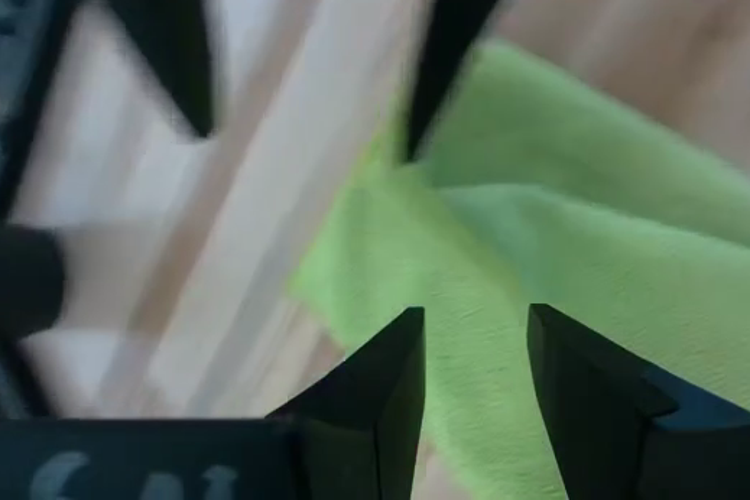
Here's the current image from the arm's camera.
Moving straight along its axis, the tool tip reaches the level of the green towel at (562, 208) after 7.0 cm.
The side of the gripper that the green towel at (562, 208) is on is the right.
